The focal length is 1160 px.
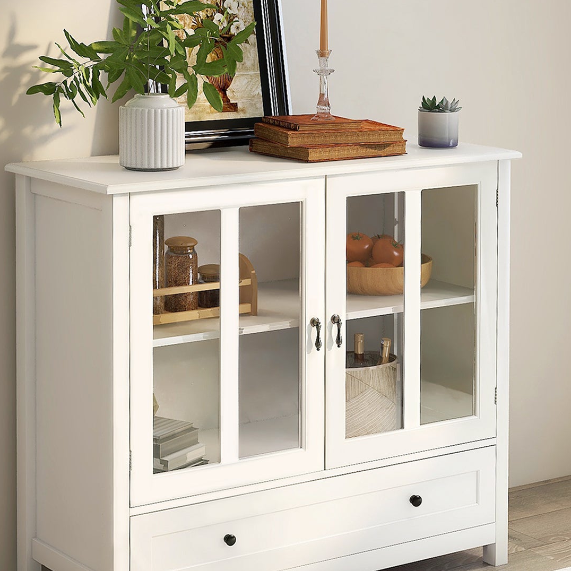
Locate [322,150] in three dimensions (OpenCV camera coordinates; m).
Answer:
(0.08, -0.30, 2.63)

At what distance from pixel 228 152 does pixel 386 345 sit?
602 millimetres

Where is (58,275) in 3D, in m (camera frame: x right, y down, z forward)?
(-0.50, -0.02, 2.53)

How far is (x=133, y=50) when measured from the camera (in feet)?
8.49

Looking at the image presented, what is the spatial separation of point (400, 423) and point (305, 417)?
28 centimetres

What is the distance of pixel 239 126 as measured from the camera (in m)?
2.87

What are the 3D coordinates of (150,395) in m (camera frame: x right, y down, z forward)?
(-0.28, 0.23, 2.41)

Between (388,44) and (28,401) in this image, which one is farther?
(388,44)

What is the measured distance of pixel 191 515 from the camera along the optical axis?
98.6 inches

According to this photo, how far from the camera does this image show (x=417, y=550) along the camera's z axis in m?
2.87

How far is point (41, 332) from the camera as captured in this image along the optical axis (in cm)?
263

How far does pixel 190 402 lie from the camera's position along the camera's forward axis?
247 centimetres

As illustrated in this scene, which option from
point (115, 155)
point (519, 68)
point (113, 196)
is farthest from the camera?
point (519, 68)

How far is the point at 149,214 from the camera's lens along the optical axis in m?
2.37

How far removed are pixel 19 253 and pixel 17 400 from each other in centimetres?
35

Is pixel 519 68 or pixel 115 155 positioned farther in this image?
pixel 519 68

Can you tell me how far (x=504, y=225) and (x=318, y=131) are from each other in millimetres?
554

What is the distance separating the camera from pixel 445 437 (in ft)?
9.42

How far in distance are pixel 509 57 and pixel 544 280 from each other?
685 mm

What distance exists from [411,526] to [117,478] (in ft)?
2.72

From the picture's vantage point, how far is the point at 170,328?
2444mm

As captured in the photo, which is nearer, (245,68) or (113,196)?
(113,196)

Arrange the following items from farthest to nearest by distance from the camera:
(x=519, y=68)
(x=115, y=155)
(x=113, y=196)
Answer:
(x=519, y=68), (x=115, y=155), (x=113, y=196)
